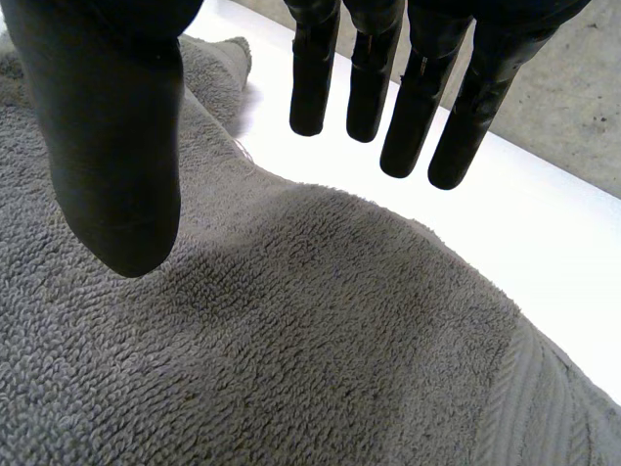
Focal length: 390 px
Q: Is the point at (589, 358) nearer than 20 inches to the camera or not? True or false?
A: true
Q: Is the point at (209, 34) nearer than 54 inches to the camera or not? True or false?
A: true
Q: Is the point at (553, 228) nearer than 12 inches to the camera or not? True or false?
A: false
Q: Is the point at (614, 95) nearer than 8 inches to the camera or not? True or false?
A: false
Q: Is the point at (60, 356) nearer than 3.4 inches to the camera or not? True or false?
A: false
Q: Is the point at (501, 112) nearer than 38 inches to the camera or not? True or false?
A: true
